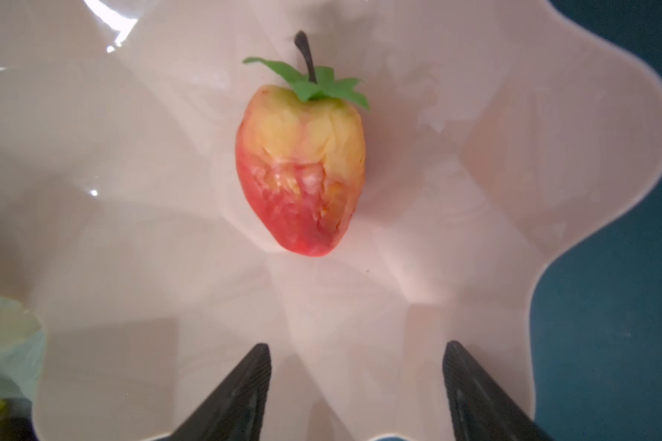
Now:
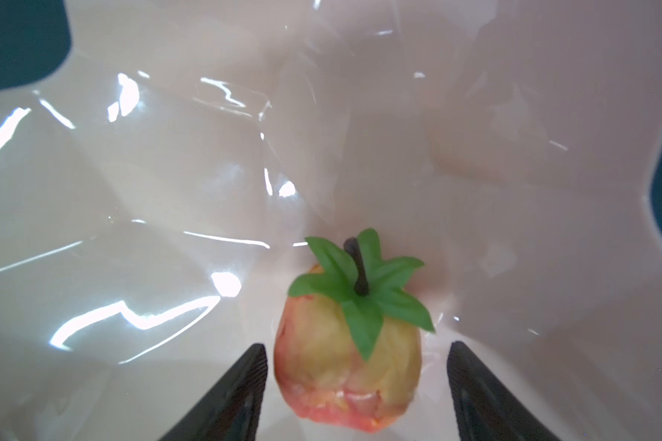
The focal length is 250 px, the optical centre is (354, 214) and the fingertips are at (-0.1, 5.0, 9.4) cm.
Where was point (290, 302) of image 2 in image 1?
[250, 101]
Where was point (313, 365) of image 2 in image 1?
[266, 140]
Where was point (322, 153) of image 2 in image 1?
out of view
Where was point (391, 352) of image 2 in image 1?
[331, 124]
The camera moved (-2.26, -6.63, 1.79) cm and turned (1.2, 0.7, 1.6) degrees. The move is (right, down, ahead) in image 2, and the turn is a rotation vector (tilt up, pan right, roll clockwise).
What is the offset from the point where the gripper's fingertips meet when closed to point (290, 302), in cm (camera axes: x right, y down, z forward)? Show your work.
Match in image 1: (250, 101)
Lens distortion: small
Without the rotation = (250, 101) rotated by (-1.2, -0.7, -1.6) degrees = (244, 110)
Parallax in y = 110 - 302 = -192 px
Pixels from centre = 110 - 214 = -104 px
Depth = (focal length * move down - pixels from centre * move ahead) / parallax = (250 * (-6.63) - (-104) * 1.79) / (-192) = (-1657.5 - (-186.16)) / (-192) = -1471.34 / (-192) = 7.7 cm
Right of the camera = (x - centre x) * depth / focal length = (290 - 354) * 7.7 / 250 = -2.0 cm
Down from the camera = (y - centre y) * depth / focal length = (302 - 214) * 7.7 / 250 = 2.7 cm
From the fingertips = (right, down, depth) - fingertips = (-2.0, 2.7, 7.7) - (-0.1, 5.0, 9.4) = (-1.9, -2.3, -1.7) cm
Between the fingers? no
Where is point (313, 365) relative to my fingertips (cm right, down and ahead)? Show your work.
Match in image 1: (266, 140)
Lens distortion: small
Without the rotation = (266, 140) rotated by (-1.2, -0.7, -1.6) degrees = (261, 148)
Parallax in y = 148 - 365 = -217 px
Pixels from centre = 148 - 214 = -66 px
Depth = (focal length * move down - pixels from centre * move ahead) / parallax = (250 * (-6.63) - (-66) * 1.79) / (-217) = (-1657.5 - (-118.14)) / (-217) = -1539.36 / (-217) = 7.1 cm
Right of the camera ~ -1.2 cm
Down from the camera ~ 4.0 cm
From the fingertips = (right, down, depth) - fingertips = (-1.2, 4.0, 7.1) - (-0.1, 5.0, 9.4) = (-1.1, -1.0, -2.3) cm
Between the fingers? no
